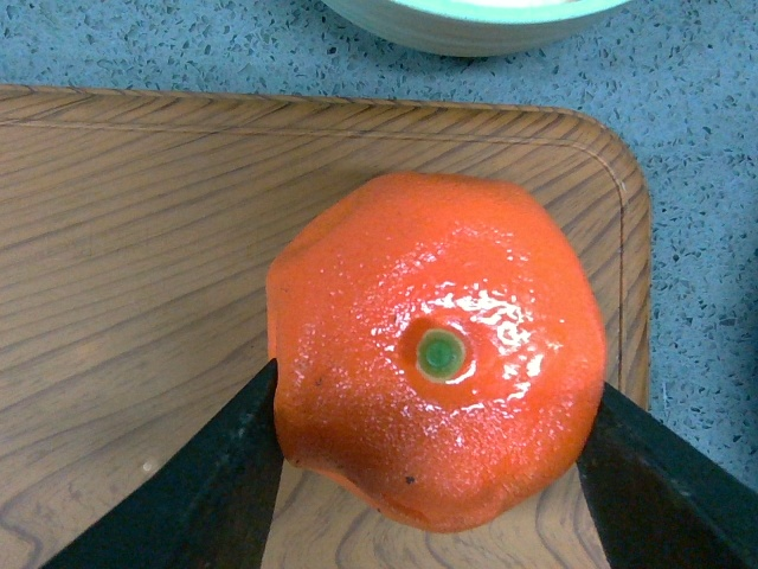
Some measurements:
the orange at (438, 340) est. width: 2.3 in
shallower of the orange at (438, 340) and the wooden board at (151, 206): the orange
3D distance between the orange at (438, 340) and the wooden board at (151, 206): 3.8 in
